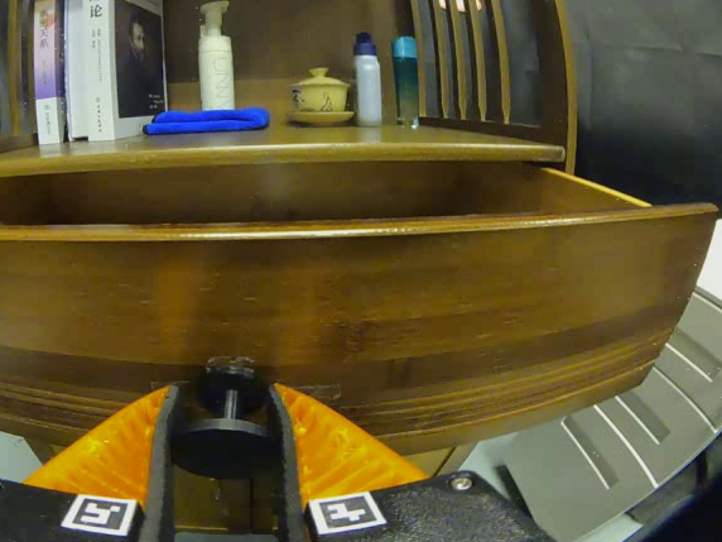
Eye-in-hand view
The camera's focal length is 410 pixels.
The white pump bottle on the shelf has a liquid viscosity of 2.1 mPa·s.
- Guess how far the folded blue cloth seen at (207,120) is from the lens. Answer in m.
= 0.423
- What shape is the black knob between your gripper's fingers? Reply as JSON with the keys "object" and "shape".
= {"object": "black knob", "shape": "round"}
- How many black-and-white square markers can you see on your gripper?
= Two markers
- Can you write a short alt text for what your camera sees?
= A gripper with orange fingers at the front of an open wooden drawer, below a shelf of books and bottles.
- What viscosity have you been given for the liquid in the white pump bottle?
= The liquid in the white pump bottle has a viscosity of 2.1 mPa·s.
